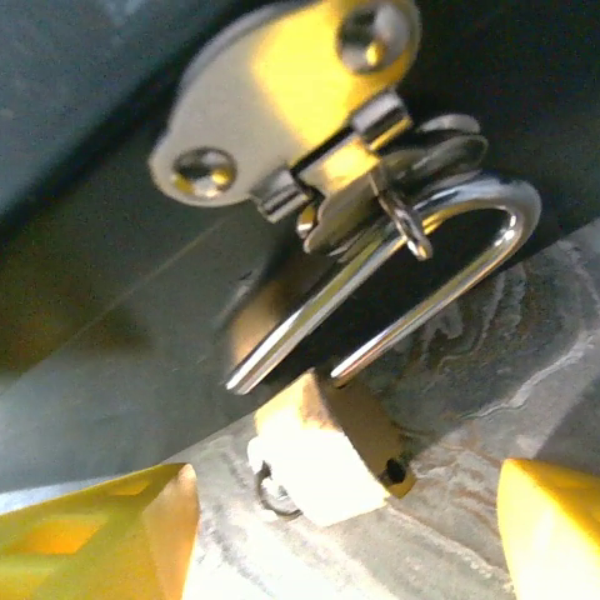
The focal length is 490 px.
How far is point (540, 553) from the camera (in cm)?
7.6
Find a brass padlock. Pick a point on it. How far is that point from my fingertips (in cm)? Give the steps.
Where the fingertips would meet: at (349, 485), depth ≈ 9.3 cm
Brass padlock: at (324, 450), depth ≈ 9.3 cm
Ahead = object depth - fingertip depth = 9.3 - 9.3 = 0.0 cm
Right of the fingertips ≈ -0.5 cm
Down from the fingertips ≈ -0.7 cm
Straight-line distance = √(ahead² + right² + down²) = √(0.0² + (-0.5)² + (-0.7)²) = 0.9 cm
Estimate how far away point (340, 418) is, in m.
0.09
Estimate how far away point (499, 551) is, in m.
0.09
